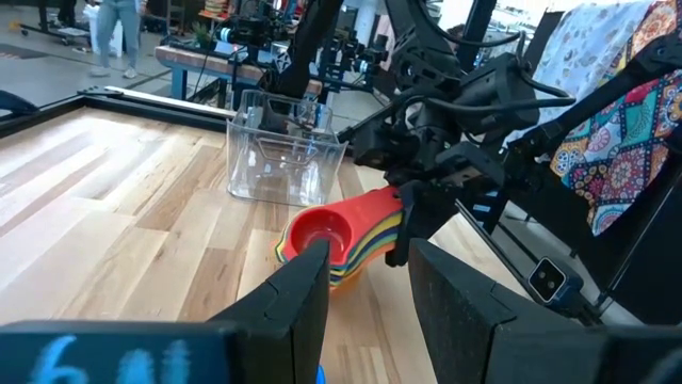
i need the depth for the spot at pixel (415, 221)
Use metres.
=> The depth is 0.335m.
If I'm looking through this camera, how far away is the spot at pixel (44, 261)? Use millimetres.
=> It's 307mm away.
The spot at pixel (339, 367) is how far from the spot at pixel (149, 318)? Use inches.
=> Approximately 6.3in.
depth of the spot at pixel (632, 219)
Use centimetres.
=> It's 205.5cm away.
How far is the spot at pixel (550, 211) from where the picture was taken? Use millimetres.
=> Maybe 3000mm.
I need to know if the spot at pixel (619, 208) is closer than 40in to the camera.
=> no
